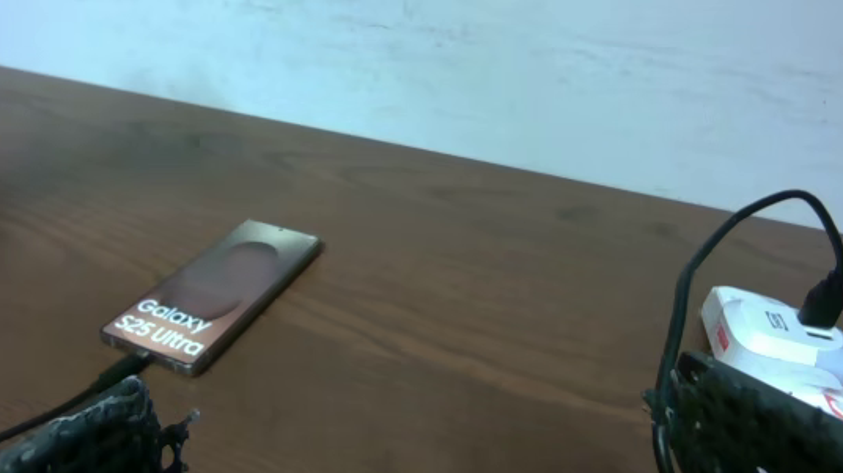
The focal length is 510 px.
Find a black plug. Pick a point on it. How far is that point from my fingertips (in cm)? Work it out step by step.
Where the fingertips would meet: pixel (396, 414), depth: about 9.5 cm
Black plug: pixel (821, 308), depth: about 29.2 cm
Forward = object depth - fingertip depth = 29.2 - 9.5 = 19.7 cm
Right of the fingertips: about 24.5 cm
Down from the fingertips: about 1.3 cm
Straight-line distance = sqrt(forward^2 + right^2 + down^2) = sqrt(19.7^2 + 24.5^2 + 1.3^2) = 31.5 cm
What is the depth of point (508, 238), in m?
0.463
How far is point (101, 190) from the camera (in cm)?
48.8
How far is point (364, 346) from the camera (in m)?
0.337
